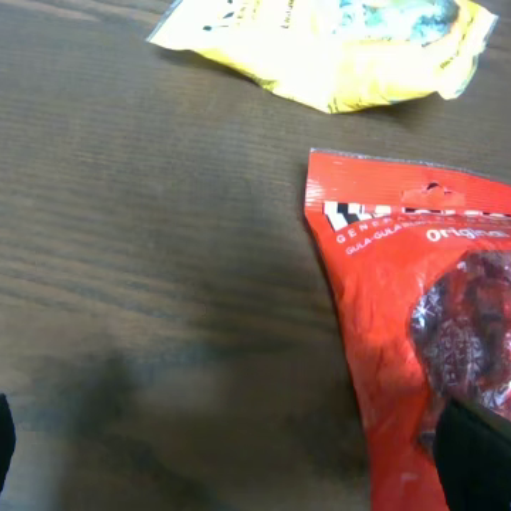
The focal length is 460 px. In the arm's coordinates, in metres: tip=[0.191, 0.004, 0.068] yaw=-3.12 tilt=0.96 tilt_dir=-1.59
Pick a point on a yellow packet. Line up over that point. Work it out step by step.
Yellow packet: pixel (348, 56)
Where the gripper would land: (203, 456)
Offset right in the picture ≈ 0.066 m
Offset up in the picture ≈ 0.182 m
Picture right, in the arm's axes = (cos(yaw), sin(yaw)) = (cos(-3.12), sin(-3.12)) = (-1.000, -0.022)
Picture up, in the arm's axes = (-sin(yaw), cos(yaw)) = (0.022, -1.000)
Move = offset right * picture right + offset up * picture up = 0.066 * (-1.000, -0.022) + 0.182 * (0.022, -1.000) = (-0.062, -0.183) m
Target = tip + move = (0.191, 0.004) + (-0.062, -0.183) = (0.129, -0.179) m
Length of the move = sqrt((-0.062)^2 + (-0.183)^2) = 0.193 m
Already lined up (within 0.02 m)? 0.193 >= 0.02, so no
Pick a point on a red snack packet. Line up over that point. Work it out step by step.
Red snack packet: pixel (439, 243)
Where the gripper would land: (203, 456)
Offset right in the picture ≈ 0.081 m
Offset up in the picture ≈ 0.068 m
Picture right, in the arm's axes = (cos(yaw), sin(yaw)) = (cos(-3.12), sin(-3.12)) = (-1.000, -0.022)
Picture up, in the arm's axes = (-sin(yaw), cos(yaw)) = (0.022, -1.000)
Move = offset right * picture right + offset up * picture up = 0.081 * (-1.000, -0.022) + 0.068 * (0.022, -1.000) = (-0.080, -0.070) m
Target = tip + move = (0.191, 0.004) + (-0.080, -0.070) = (0.111, -0.066) m
Length of the move = sqrt((-0.080)^2 + (-0.070)^2) = 0.106 m
Already lined up (within 0.02 m)? 0.106 >= 0.02, so no
